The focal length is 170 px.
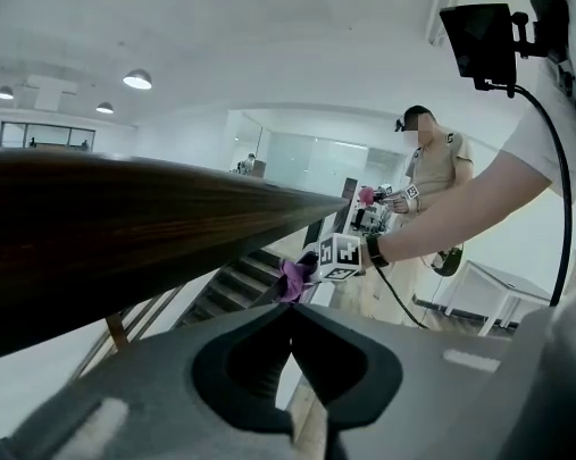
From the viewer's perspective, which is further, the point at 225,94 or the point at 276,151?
the point at 276,151

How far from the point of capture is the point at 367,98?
1.568m

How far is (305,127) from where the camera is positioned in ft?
11.239

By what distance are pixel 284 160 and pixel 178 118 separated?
9.368 ft

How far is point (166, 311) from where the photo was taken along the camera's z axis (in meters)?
1.620

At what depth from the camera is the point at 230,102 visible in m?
2.354

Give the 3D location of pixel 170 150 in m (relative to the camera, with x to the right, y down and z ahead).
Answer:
(-2.880, -1.926, 3.470)

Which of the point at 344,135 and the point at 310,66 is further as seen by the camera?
the point at 344,135

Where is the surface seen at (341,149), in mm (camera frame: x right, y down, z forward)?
(1232, -1847, 3599)

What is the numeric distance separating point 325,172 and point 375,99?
90.26 inches

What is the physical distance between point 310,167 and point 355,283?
2.886 metres

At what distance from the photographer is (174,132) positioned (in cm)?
336.6

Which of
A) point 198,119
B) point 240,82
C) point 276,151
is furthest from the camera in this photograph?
point 276,151

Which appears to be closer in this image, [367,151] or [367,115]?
[367,115]

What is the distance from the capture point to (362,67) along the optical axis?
4.703 ft

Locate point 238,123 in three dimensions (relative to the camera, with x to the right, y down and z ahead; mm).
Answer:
(-985, -2094, 2940)

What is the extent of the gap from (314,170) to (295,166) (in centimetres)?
47.7

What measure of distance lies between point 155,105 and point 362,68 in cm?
492.6

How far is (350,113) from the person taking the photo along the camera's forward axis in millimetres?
1801

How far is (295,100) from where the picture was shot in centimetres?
191.4

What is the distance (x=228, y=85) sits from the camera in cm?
221.4

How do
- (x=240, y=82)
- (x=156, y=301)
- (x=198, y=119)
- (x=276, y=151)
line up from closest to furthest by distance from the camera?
(x=156, y=301)
(x=240, y=82)
(x=198, y=119)
(x=276, y=151)

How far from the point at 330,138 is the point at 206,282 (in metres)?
3.812
